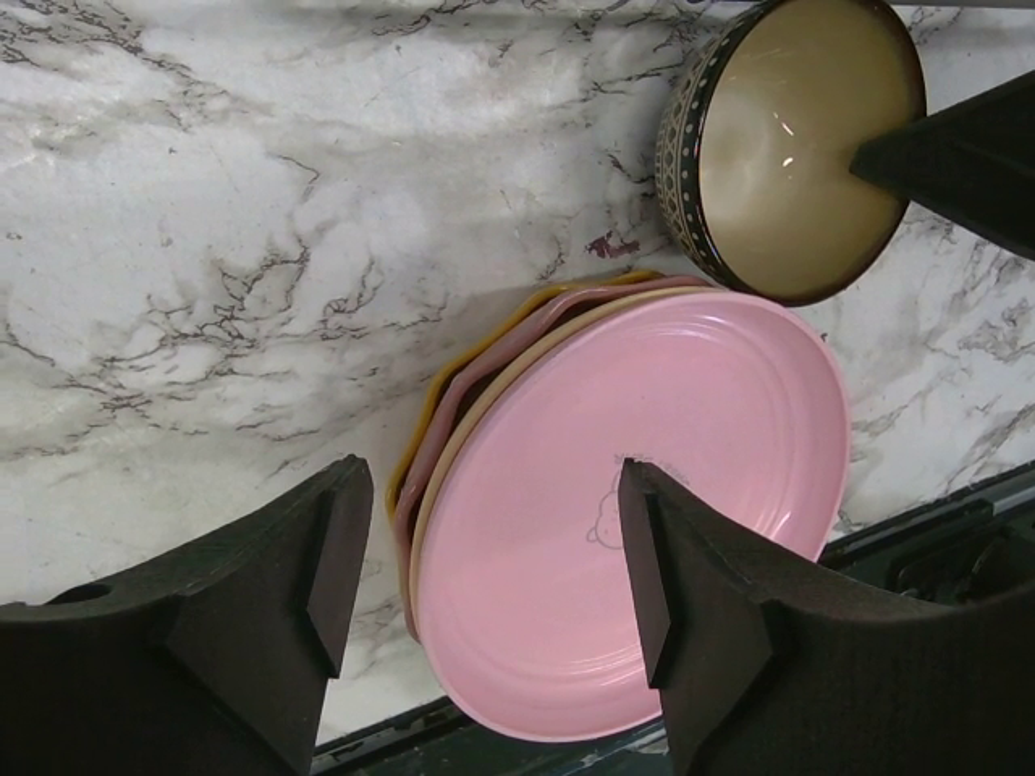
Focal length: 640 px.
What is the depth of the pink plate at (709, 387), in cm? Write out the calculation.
Real size ≈ 18.9 cm
Edge pixels: (447, 688), (806, 329)
Apparent size = sqrt((806 - 447)^2 + (688 - 329)^2) = 508 px
Distance = focal length * real size / apparent size = 640 * 18.9 / 508 = 23.8 cm
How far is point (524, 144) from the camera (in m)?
0.247
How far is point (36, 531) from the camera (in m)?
0.220
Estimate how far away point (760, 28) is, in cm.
22.2
